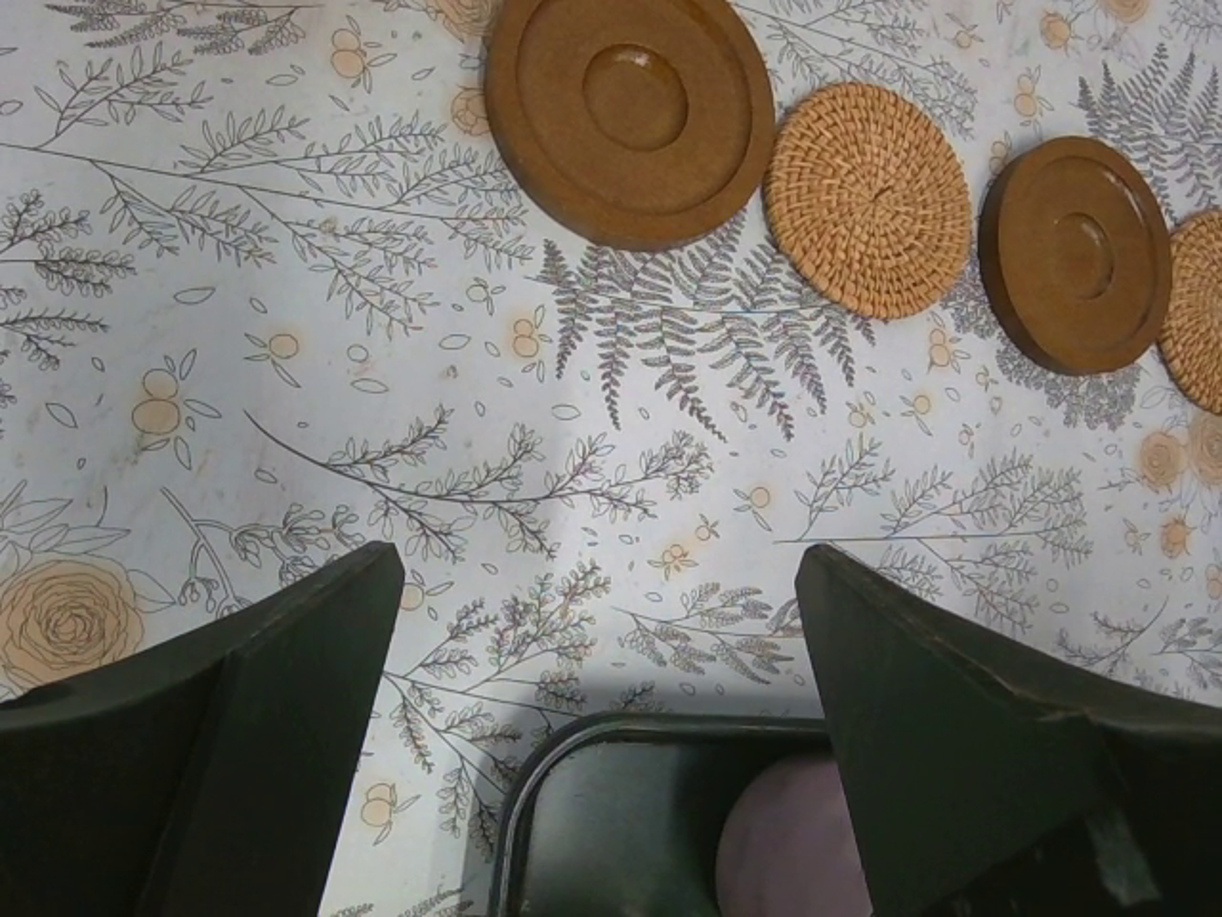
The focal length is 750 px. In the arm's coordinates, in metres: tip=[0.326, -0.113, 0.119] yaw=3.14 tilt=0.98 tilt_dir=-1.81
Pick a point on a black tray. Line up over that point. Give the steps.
Black tray: pixel (617, 810)
Where the gripper would land: (493, 542)
Error right in the picture: about 0.045 m
Error up in the picture: about -0.095 m
Picture right, in the arm's axes = (cos(yaw), sin(yaw)) = (cos(3.14), sin(3.14)) = (-1.000, 0.002)
Picture up, in the arm's axes = (-sin(yaw), cos(yaw)) = (-0.002, -1.000)
Move = error right * picture right + error up * picture up = 0.045 * (-1.000, 0.002) + (-0.095) * (-0.002, -1.000) = (-0.045, 0.095) m
Target = tip + move = (0.326, -0.113) + (-0.045, 0.095) = (0.281, -0.018) m
Length of the move = sqrt((-0.045)^2 + 0.095^2) = 0.105 m
Lined up already (within 0.02 m)? 0.105 >= 0.02, so no
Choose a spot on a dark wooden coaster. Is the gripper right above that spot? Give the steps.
Dark wooden coaster: pixel (631, 106)
Where the gripper would land: (493, 542)
Error right in the picture: about 0.046 m
Error up in the picture: about 0.158 m
Picture right, in the arm's axes = (cos(yaw), sin(yaw)) = (cos(3.14), sin(3.14)) = (-1.000, 0.002)
Picture up, in the arm's axes = (-sin(yaw), cos(yaw)) = (-0.002, -1.000)
Move = error right * picture right + error up * picture up = 0.046 * (-1.000, 0.002) + 0.158 * (-0.002, -1.000) = (-0.046, -0.158) m
Target = tip + move = (0.326, -0.113) + (-0.046, -0.158) = (0.280, -0.271) m
Length of the move = sqrt((-0.046)^2 + (-0.158)^2) = 0.165 m
Lined up (within 0.02 m)? 0.165 >= 0.02, so no
